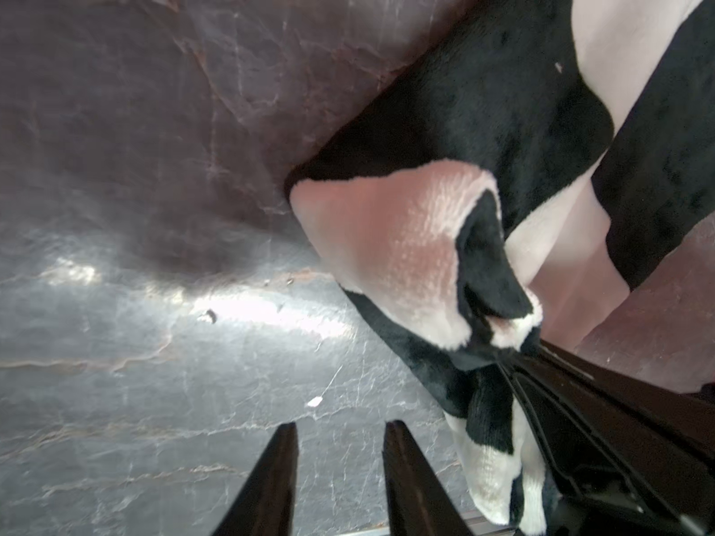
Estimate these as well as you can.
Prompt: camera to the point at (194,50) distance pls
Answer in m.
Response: 0.096 meters.

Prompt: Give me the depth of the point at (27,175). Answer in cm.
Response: 8.9 centimeters.

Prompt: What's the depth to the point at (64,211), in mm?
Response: 96 millimeters.

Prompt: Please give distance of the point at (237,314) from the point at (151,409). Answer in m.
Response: 0.057 meters.

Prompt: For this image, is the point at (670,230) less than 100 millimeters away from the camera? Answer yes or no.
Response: No.

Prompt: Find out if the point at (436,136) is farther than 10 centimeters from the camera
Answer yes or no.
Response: Yes.

